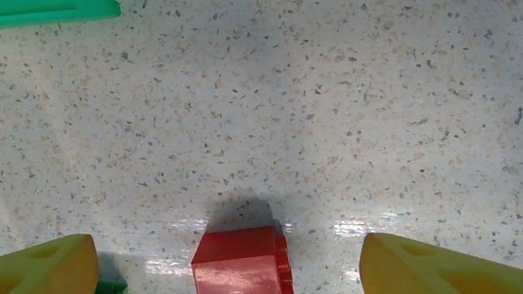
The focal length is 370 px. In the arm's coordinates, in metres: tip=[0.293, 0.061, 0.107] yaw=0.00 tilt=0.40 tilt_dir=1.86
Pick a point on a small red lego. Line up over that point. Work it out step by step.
Small red lego: pixel (240, 278)
Where the gripper would land: (249, 169)
Error right in the picture: about -0.002 m
Error up in the picture: about -0.043 m
Picture right, in the arm's axes = (cos(yaw), sin(yaw)) = (cos(0.00), sin(0.00)) = (1.000, 0.000)
Picture up, in the arm's axes = (-sin(yaw), cos(yaw)) = (0.000, 1.000)
Move = error right * picture right + error up * picture up = -0.002 * (1.000, 0.000) + (-0.043) * (0.000, 1.000) = (-0.002, -0.043) m
New position = tip + move = (0.293, 0.061) + (-0.002, -0.043) = (0.291, 0.018) m
Distance to move = sqrt((-0.002)^2 + (-0.043)^2) = 0.043 m
Lined up before moving (within 0.02 m)? 0.043 >= 0.02, so no
